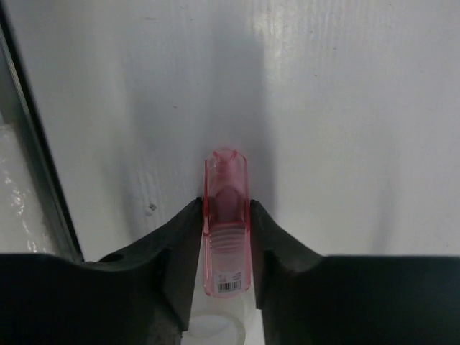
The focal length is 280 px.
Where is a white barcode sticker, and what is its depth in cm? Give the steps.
Position in the image: (228, 282)
Endpoints: (215, 282), (242, 282)
Size in pixels = 242 − 215 = 27 px
Real size ≈ 1.5 cm
Depth = focal length × real size / size in pixels = 280 × 1.5 / 27 = 15.6 cm
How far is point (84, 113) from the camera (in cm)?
13.0
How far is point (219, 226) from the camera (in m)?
0.14
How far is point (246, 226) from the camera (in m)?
0.14
